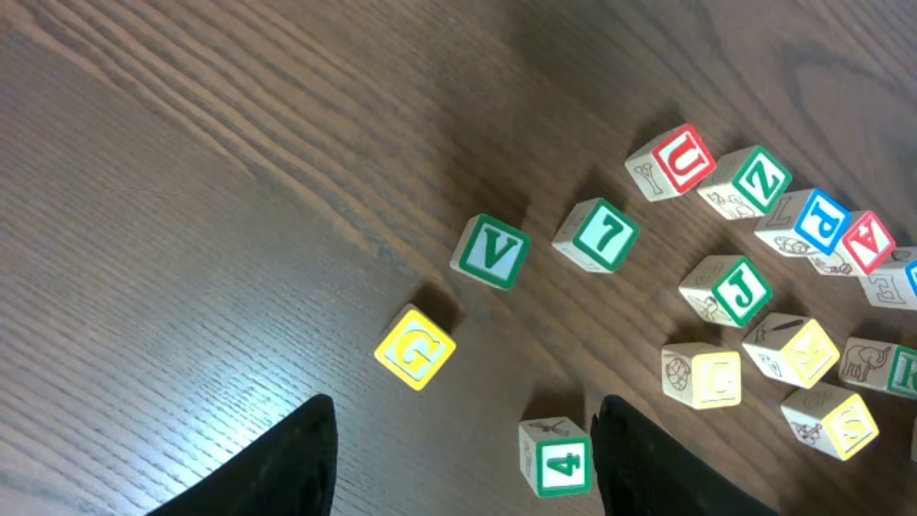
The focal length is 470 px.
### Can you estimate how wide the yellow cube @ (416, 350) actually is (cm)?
3.1 cm

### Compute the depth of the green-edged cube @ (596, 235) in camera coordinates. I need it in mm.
244 mm

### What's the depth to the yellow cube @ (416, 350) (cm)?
22.8 cm

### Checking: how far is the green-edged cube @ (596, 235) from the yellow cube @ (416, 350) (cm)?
11.0 cm

